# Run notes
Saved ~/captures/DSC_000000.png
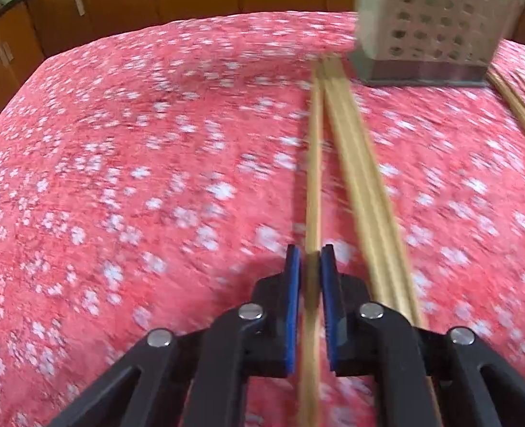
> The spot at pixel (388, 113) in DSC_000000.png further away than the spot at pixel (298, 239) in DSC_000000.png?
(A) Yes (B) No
A
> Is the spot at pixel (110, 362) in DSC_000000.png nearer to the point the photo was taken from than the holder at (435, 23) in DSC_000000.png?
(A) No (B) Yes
B
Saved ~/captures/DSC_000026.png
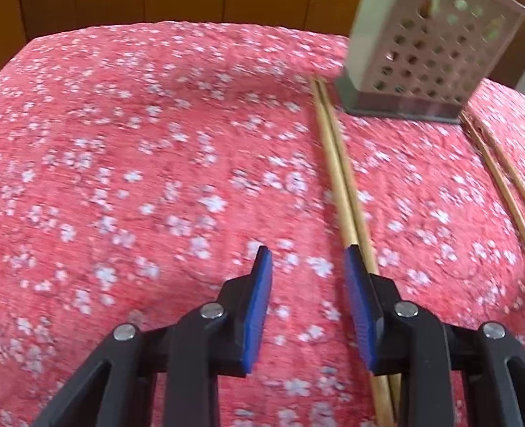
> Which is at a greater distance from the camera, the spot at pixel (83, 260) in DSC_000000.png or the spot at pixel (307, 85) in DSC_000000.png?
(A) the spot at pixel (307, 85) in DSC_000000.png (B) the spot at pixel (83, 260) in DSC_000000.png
A
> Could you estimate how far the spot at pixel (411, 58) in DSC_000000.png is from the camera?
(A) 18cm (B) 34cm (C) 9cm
A
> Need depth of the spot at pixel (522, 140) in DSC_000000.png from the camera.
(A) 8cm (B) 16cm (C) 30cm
B
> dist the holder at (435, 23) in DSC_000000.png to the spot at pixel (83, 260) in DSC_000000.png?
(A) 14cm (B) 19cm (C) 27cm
C
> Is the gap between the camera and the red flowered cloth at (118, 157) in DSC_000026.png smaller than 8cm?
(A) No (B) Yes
A
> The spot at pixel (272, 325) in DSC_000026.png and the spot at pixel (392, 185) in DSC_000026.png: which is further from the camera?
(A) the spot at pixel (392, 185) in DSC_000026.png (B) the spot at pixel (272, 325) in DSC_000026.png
A
